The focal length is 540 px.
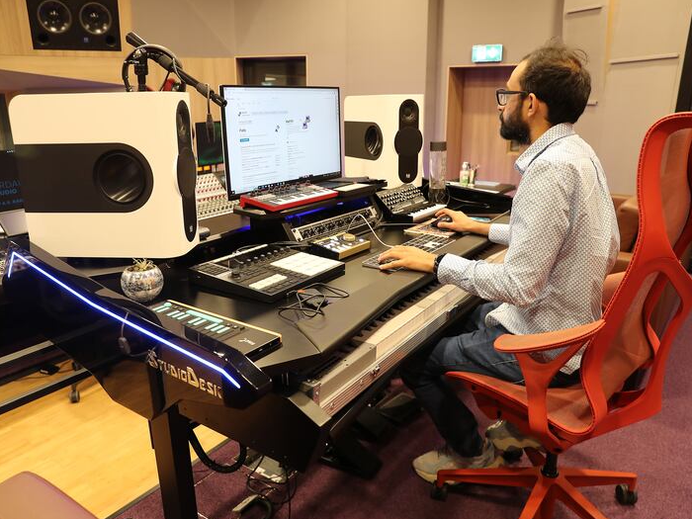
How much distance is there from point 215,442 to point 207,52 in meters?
5.10

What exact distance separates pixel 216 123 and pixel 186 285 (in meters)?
0.82

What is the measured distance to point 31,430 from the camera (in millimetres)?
2272

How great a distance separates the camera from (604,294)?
67.4 inches

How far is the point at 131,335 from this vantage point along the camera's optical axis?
105 centimetres

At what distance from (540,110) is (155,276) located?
46.0 inches

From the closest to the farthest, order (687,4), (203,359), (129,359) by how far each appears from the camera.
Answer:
(203,359) < (129,359) < (687,4)

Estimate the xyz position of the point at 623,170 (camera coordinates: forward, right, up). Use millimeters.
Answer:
(4455, 2229, 716)

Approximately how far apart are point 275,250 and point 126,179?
0.48m

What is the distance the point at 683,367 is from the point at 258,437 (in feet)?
8.29

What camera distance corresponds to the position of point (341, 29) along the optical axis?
228 inches

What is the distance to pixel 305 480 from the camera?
1.97 meters

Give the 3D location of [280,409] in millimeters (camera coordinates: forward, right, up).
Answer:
(1132, -138, -313)

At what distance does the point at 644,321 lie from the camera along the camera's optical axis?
1.41 meters

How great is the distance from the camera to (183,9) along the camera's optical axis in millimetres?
5815

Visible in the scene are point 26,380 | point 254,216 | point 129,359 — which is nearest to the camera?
point 129,359

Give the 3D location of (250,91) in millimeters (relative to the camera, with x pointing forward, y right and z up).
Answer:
(1675, -295, 520)

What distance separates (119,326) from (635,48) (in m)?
4.42

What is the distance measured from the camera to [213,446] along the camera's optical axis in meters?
2.17

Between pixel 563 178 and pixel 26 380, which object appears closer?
pixel 563 178

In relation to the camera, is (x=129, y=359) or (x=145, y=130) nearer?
(x=129, y=359)

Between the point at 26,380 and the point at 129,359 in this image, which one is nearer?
the point at 129,359

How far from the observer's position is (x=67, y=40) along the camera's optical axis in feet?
8.40
